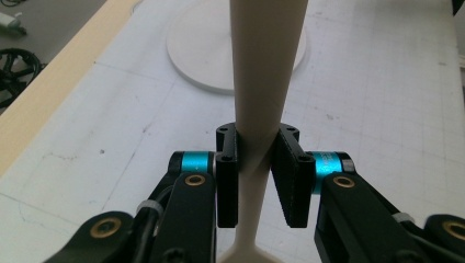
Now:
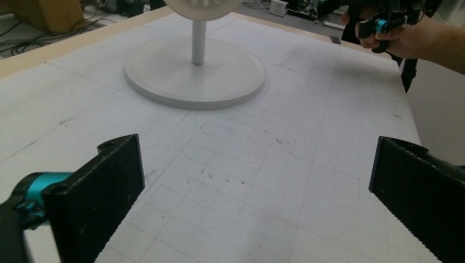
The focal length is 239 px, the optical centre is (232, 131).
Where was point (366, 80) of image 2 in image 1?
[411, 17]
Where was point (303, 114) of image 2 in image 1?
[347, 80]
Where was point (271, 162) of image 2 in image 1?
[326, 141]
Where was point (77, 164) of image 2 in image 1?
hidden
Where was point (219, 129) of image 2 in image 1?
hidden
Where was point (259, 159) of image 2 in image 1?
[315, 139]
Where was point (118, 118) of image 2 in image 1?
[187, 117]
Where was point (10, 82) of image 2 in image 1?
[81, 94]
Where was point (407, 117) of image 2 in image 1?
[452, 63]
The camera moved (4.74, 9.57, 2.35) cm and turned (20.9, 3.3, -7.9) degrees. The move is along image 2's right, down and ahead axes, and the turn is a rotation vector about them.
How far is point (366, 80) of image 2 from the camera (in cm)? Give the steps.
Same point in image 1: (411, 17)
Lens distortion: small
Corrected for the turn = (411, 17) rotated by (-20.9, -3.3, 7.9) degrees = (384, 135)
Disparity in y = 135 - 80 = 55 px
Pixels from centre = 135 - 131 = 4 px
Depth = (focal length × move down - pixels from centre × move ahead) / disparity = (239 × 9.57 - 4 × 2.35) / 55 = (2287.23 - 9.4) / 55 = 2277.83 / 55 = 41.4 cm
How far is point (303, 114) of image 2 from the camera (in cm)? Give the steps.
Same point in image 1: (347, 80)
Lens distortion: small
Corrected for the turn = (347, 80) rotated by (-20.9, -3.3, 7.9) degrees = (330, 183)
Disparity in y = 183 - 114 = 69 px
Pixels from centre = 183 - 131 = 52 px
Depth = (focal length × move down - pixels from centre × move ahead) / disparity = (239 × 9.57 - 52 × 2.35) / 69 = (2287.23 - 122.2) / 69 = 2165.03 / 69 = 31.4 cm
